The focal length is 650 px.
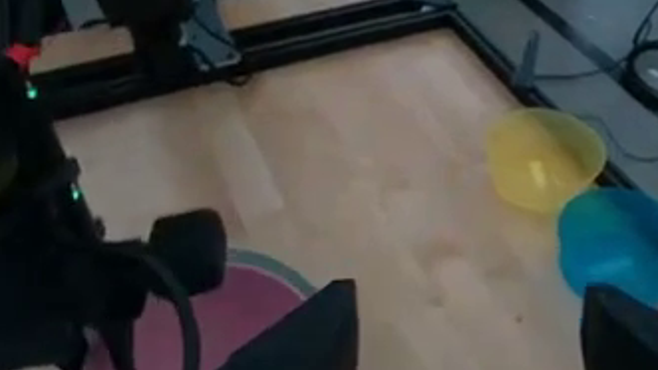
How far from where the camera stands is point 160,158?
71.3 centimetres

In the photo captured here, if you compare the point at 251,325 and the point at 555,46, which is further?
the point at 555,46

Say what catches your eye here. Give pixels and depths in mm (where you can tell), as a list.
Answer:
- yellow bowl (543,158): 663 mm
- pink bowl (207,339)

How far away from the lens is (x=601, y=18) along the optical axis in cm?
234.7

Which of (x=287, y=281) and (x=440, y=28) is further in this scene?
(x=440, y=28)

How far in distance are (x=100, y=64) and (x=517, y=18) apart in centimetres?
189.7

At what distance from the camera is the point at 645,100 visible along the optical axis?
196.9 cm

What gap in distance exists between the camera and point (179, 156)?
0.71 meters

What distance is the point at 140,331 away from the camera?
0.45 metres

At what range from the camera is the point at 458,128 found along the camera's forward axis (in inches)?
28.40

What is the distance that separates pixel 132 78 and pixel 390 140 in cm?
31.8

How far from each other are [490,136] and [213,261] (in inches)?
15.13

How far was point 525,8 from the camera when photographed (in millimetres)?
2421

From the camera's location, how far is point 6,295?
0.31 metres

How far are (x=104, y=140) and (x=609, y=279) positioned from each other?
1.786 ft

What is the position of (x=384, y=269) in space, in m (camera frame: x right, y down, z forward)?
(0.052, 0.077, 0.584)

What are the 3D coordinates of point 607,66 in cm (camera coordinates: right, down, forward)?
(94.8, -40.4, 212.2)
